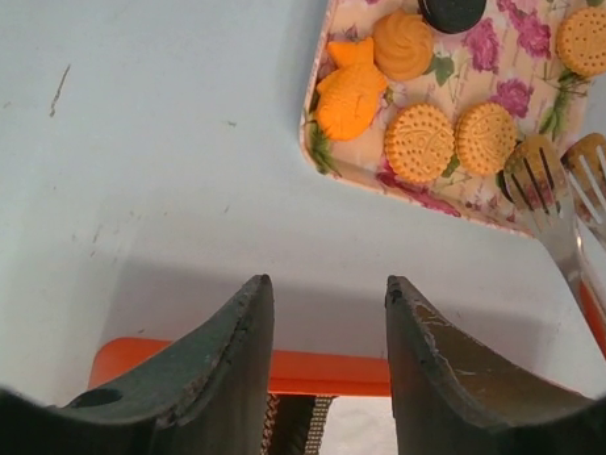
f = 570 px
For the point at column 456, row 234 versus the point at column 251, row 407, closer to the camera is the point at column 251, row 407.
The estimated depth of the point at column 559, row 353 from the camera is 43.8 cm.
Straight-line distance, the point at column 356, row 170 to the point at column 586, row 341: 26.4 cm.
The actual distance between the point at column 456, row 234 and the point at column 444, row 404 is close to 32.3 cm.
When the point at column 586, row 341 and the point at column 356, row 170 are compared by distance to the camera, the closer is the point at column 356, row 170.
The point at column 312, row 446 appears at a camera distance of 29.5 cm.
The camera's distance to the point at column 444, row 404 comes out to 6.8 cm.
